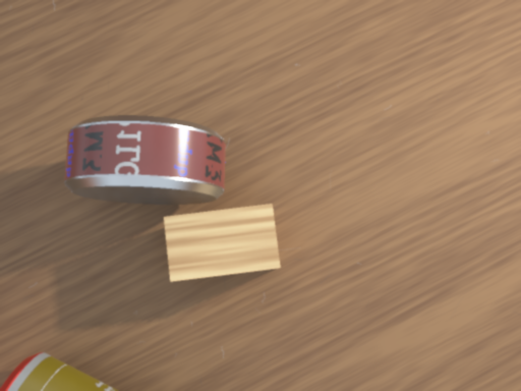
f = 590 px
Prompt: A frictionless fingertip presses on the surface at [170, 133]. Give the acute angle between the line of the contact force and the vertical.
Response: 25°

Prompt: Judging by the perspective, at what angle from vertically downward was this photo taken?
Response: 7°

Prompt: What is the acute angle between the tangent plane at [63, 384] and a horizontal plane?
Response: 56°

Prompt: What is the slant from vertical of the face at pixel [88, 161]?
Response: 58°

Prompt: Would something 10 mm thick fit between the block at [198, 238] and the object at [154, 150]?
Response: no

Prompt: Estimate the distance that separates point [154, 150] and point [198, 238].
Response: 59 mm

